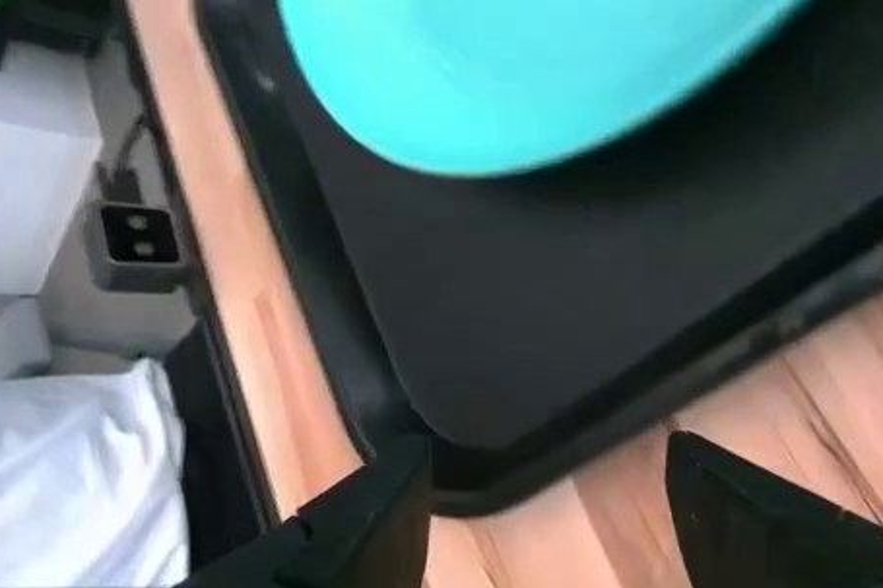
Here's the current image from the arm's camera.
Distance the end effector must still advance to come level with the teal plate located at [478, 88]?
Approx. 14.9 cm.
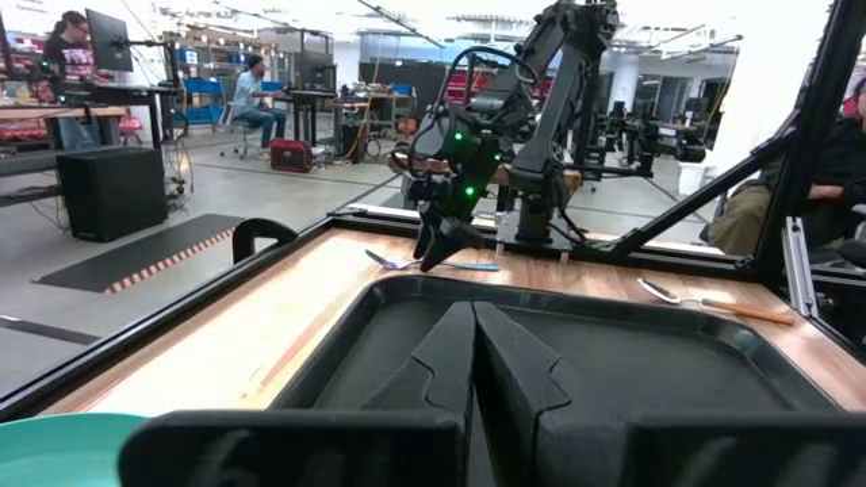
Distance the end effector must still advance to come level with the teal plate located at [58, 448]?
Approx. 11.8 cm.
